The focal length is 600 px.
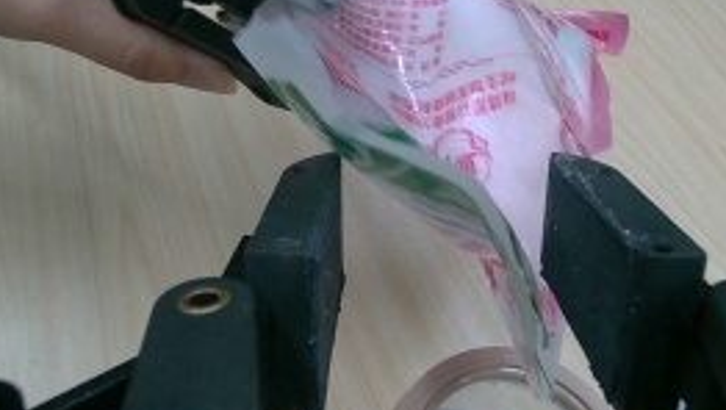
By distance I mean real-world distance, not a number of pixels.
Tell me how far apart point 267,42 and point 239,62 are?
0.057 m

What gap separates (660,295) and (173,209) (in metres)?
0.271

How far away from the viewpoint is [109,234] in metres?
0.298

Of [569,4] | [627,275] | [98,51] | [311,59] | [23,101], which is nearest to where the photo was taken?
[627,275]

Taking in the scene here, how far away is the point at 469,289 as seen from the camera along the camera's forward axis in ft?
1.009

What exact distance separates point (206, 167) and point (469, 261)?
0.485 ft

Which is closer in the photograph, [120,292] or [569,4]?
[120,292]

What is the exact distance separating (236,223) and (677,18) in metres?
0.379

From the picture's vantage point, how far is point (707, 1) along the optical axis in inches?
18.66

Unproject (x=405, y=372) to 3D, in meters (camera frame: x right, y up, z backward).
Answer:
(0.020, -0.077, -0.282)

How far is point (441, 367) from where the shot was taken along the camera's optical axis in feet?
0.627

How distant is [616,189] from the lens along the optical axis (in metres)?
0.086

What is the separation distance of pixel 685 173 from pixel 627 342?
344mm

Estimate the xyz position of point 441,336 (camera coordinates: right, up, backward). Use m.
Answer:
(0.038, -0.063, -0.293)

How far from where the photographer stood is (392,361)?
28.3 cm

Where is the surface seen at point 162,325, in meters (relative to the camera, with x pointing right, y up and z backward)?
(-0.021, -0.013, -0.066)

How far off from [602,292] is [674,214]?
1.022 ft

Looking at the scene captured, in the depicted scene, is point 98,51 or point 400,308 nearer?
point 98,51

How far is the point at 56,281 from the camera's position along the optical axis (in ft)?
0.927

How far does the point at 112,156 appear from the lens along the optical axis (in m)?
0.320

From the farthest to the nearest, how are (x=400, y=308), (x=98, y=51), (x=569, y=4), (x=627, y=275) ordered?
(x=569, y=4) > (x=400, y=308) > (x=98, y=51) > (x=627, y=275)

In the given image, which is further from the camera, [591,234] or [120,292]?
[120,292]

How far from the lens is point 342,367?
0.916 feet
